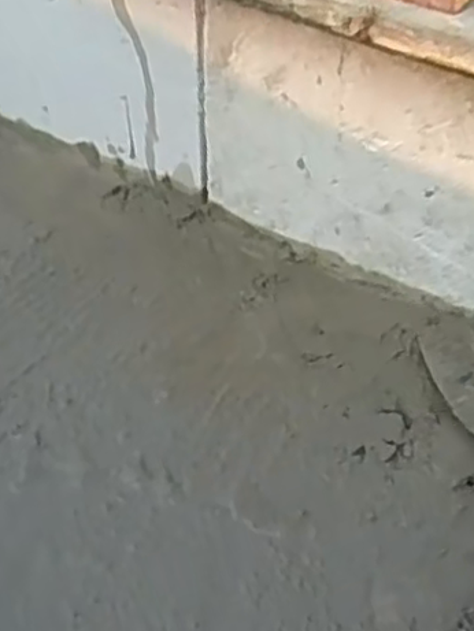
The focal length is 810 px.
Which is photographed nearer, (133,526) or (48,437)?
(133,526)

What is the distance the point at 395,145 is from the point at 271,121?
0.298 ft

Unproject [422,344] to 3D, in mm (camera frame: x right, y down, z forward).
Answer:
(126, 20, 542)

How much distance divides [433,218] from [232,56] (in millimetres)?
170

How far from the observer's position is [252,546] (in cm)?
44.3

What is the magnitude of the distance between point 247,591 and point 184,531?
0.051m

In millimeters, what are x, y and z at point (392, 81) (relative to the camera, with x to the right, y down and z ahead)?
(93, -138, 490)

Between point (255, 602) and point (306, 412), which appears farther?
point (306, 412)

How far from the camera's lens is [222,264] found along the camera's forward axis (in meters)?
0.614

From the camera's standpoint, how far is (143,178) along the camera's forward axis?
2.224ft

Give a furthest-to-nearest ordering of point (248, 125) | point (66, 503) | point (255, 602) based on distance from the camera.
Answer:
point (248, 125) > point (66, 503) > point (255, 602)

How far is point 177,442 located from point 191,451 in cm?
1.1

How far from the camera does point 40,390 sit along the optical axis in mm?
527

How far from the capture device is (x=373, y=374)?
53.4cm

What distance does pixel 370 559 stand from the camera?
438 millimetres

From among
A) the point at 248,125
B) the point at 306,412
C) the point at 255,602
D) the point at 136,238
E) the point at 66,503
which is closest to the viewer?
the point at 255,602

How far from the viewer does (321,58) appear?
51.0cm

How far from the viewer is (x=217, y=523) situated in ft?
1.489

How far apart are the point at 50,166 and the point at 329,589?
436mm

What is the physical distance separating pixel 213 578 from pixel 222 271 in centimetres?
25.0

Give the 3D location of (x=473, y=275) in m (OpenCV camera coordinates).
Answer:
(0.157, -0.026, 0.535)

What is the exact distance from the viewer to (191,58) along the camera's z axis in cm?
57.0
